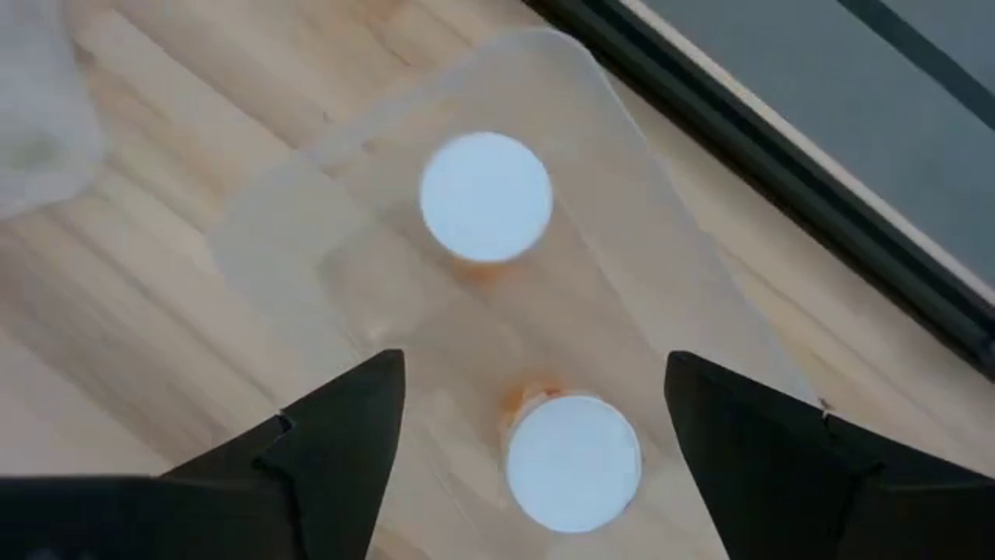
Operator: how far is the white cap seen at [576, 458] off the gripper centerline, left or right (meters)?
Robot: right by 0.016
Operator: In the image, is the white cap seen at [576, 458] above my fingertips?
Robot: no
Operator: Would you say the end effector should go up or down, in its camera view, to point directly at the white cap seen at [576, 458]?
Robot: down
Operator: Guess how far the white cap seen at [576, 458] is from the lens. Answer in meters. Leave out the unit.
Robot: 0.165
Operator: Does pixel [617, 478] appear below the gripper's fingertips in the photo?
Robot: yes
